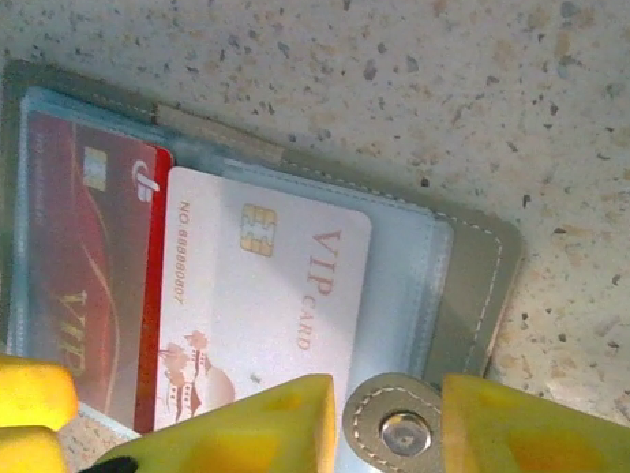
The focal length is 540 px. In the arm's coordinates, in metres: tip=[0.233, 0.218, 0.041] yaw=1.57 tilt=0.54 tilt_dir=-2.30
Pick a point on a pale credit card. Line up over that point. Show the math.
Pale credit card: pixel (263, 265)
Going straight down, the gripper lands at: (439, 344)
Error right in the picture: about -0.043 m
Error up in the picture: about 0.016 m
Picture right, in the arm's axes = (cos(yaw), sin(yaw)) = (cos(1.57), sin(1.57)) = (0.001, 1.000)
Picture up, in the arm's axes = (-sin(yaw), cos(yaw)) = (-1.000, 0.001)
Move = error right * picture right + error up * picture up = -0.043 * (0.001, 1.000) + 0.016 * (-1.000, 0.001) = (-0.016, -0.043) m
Goal = tip + move = (0.233, 0.218) + (-0.016, -0.043) = (0.217, 0.175) m
Length of the move = sqrt((-0.016)^2 + (-0.043)^2) = 0.046 m
Lined up already (within 0.02 m)? 0.046 >= 0.02, so no
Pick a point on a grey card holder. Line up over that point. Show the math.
Grey card holder: pixel (439, 323)
Going straight down, the gripper lands at: (439, 344)
Error right in the picture: about 0.000 m
Error up in the picture: about 0.005 m
Picture right, in the arm's axes = (cos(yaw), sin(yaw)) = (cos(1.57), sin(1.57)) = (0.001, 1.000)
Picture up, in the arm's axes = (-sin(yaw), cos(yaw)) = (-1.000, 0.001)
Move = error right * picture right + error up * picture up = 0.000 * (0.001, 1.000) + 0.005 * (-1.000, 0.001) = (-0.005, 0.000) m
Goal = tip + move = (0.233, 0.218) + (-0.005, 0.000) = (0.228, 0.218) m
Length of the move = sqrt((-0.005)^2 + 0.000^2) = 0.005 m
Lined up already (within 0.02 m)? 0.005 < 0.02, so yes
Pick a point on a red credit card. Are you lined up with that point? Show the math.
Red credit card: pixel (97, 180)
Going straight down, the gripper lands at: (439, 344)
Error right in the picture: about -0.097 m
Error up in the picture: about 0.036 m
Picture right, in the arm's axes = (cos(yaw), sin(yaw)) = (cos(1.57), sin(1.57)) = (0.001, 1.000)
Picture up, in the arm's axes = (-sin(yaw), cos(yaw)) = (-1.000, 0.001)
Move = error right * picture right + error up * picture up = -0.097 * (0.001, 1.000) + 0.036 * (-1.000, 0.001) = (-0.036, -0.097) m
Goal = tip + move = (0.233, 0.218) + (-0.036, -0.097) = (0.197, 0.121) m
Length of the move = sqrt((-0.036)^2 + (-0.097)^2) = 0.103 m
Lined up (within 0.02 m)? 0.103 >= 0.02, so no
